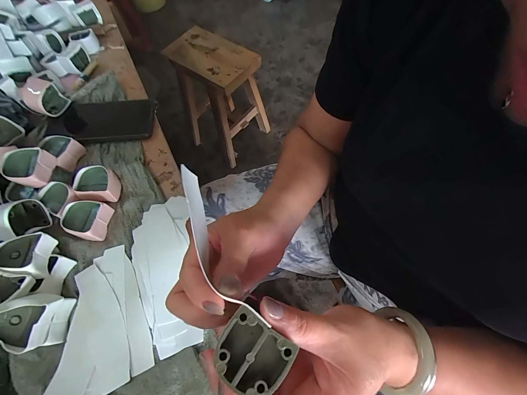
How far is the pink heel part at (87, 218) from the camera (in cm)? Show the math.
Edges: (59, 219), (111, 218)
Physical size ≈ 6.6 cm
Size in pixels = √((111 - 59)² + (219 - 218)²) = 52 px
Focal length ≈ 250 px
Distance = focal length × physical size / size in pixels = 250 × 6.6 / 52 = 31.7 cm
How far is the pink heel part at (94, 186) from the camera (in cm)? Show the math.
Edges: (72, 185), (121, 185)
Physical size ≈ 6.7 cm
Size in pixels = 121 - 72 = 49 px
Distance = focal length × physical size / size in pixels = 250 × 6.7 / 49 = 34.2 cm
